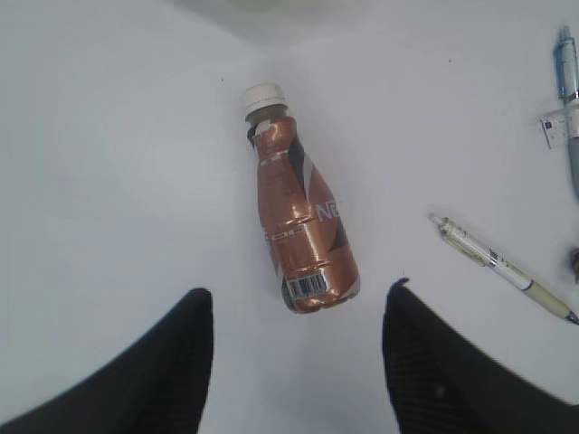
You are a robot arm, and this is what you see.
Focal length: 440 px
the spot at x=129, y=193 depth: 34.6cm
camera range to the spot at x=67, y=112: 34.6cm
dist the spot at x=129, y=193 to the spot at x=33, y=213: 7.2cm
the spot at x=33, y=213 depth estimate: 34.1cm
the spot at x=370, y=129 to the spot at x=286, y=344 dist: 18.4cm
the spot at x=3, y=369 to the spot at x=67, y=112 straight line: 19.9cm
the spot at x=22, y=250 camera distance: 33.9cm
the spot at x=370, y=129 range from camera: 36.1cm
